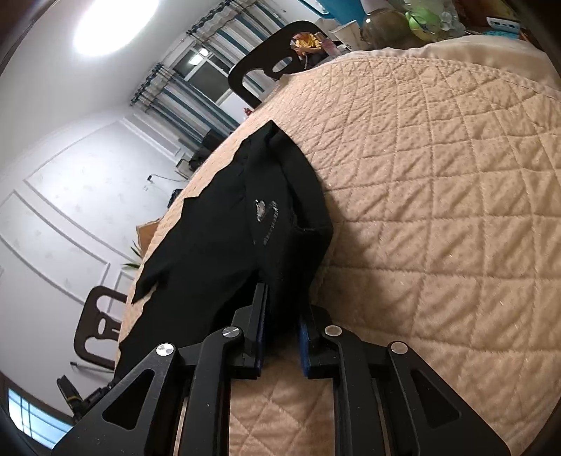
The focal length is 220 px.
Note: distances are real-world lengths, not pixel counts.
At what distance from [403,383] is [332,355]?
0.029 metres

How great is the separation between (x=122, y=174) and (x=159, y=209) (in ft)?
2.306

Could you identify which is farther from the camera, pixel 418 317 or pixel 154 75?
pixel 154 75

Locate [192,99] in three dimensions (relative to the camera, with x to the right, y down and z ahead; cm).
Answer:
(-167.4, -260.9, 336.2)

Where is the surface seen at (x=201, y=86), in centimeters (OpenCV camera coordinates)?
(-150.2, -288.3, 328.7)

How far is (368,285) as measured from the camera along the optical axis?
0.335 ft

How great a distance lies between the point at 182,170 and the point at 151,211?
1.282 metres

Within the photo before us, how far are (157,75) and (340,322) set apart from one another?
15.591 ft

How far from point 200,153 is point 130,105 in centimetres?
200.6

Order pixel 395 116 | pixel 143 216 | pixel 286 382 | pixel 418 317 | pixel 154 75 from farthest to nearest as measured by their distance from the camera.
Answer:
pixel 154 75 → pixel 143 216 → pixel 395 116 → pixel 286 382 → pixel 418 317

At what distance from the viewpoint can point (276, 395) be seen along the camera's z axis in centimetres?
9.8

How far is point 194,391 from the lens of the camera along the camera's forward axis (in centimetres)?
4.5

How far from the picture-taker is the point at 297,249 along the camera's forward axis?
0.109m

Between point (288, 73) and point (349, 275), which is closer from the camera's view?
point (349, 275)

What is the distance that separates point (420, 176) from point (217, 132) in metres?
4.406

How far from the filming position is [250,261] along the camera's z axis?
17.3 centimetres

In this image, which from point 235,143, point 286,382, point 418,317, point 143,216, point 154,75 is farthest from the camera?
point 154,75

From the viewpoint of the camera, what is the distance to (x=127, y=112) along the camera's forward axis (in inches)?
111.64

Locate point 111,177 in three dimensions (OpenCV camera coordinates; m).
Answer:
(-1.976, -0.674, 1.923)

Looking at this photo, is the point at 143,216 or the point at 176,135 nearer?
the point at 143,216

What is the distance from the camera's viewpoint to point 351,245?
0.123m

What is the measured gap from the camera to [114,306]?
1256 mm

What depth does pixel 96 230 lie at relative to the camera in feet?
4.786
